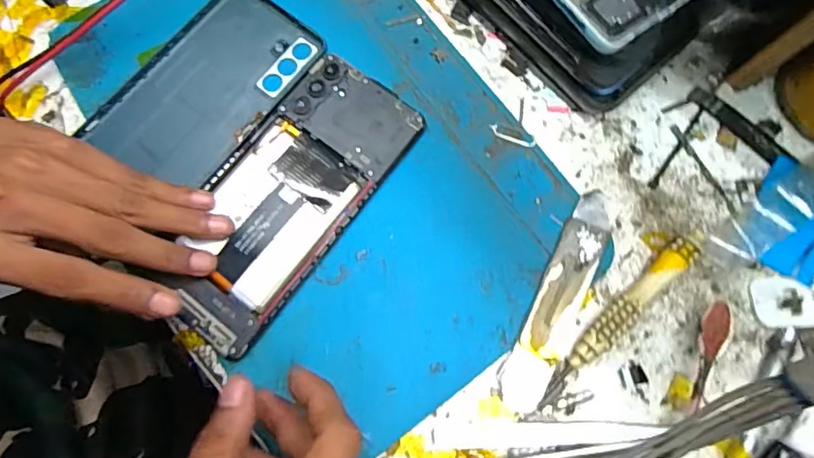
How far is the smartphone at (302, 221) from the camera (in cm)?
27.6
